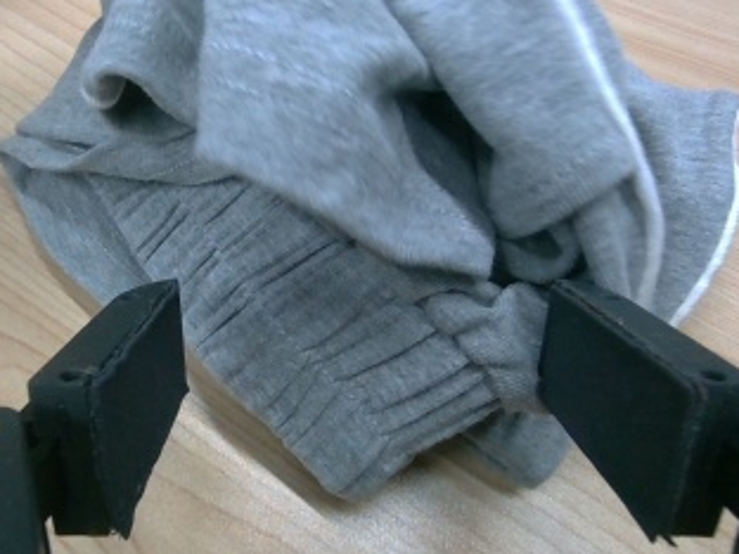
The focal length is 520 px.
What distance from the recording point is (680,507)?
6.9cm

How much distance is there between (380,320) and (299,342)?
0.054ft

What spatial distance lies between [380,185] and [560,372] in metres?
0.044

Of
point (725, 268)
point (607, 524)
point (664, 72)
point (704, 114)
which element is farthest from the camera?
point (664, 72)

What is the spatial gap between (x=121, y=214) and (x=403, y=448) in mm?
91

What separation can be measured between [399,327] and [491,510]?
52 mm

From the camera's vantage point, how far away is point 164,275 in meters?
0.120

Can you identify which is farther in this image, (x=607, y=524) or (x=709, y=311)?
(x=709, y=311)

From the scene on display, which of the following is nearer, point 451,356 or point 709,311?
point 451,356

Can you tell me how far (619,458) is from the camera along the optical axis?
0.256 ft

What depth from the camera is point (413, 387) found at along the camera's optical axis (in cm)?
11.2

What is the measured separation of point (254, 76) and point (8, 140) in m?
0.111

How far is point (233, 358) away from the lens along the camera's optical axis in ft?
0.352

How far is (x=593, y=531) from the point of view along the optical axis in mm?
123

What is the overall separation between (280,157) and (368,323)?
36 mm

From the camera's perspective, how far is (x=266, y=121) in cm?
9.2

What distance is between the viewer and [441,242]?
0.092 meters

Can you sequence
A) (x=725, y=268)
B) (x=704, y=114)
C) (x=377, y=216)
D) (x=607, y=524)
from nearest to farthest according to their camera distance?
(x=377, y=216), (x=607, y=524), (x=704, y=114), (x=725, y=268)

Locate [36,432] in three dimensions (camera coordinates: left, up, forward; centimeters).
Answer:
(4.1, -1.9, 6.0)

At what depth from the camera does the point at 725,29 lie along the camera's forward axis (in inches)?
9.97

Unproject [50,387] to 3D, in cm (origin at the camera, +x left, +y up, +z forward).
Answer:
(3.9, -1.3, 5.9)

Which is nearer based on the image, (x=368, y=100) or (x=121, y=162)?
(x=368, y=100)

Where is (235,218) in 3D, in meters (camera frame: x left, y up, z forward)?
(0.030, 0.013, 0.111)
